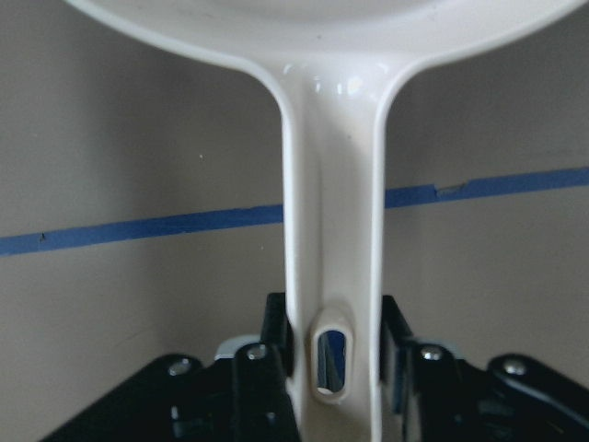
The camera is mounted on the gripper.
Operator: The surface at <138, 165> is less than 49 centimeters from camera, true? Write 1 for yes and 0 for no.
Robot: 1
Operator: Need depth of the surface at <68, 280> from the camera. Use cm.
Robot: Roughly 21 centimeters.
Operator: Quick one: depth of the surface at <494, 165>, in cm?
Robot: I'd estimate 21 centimeters.
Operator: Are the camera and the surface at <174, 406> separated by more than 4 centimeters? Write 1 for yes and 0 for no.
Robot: 1
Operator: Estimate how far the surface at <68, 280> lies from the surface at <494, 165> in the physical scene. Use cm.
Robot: Best guess: 22 centimeters.
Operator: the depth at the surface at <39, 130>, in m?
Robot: I'd say 0.19 meters.
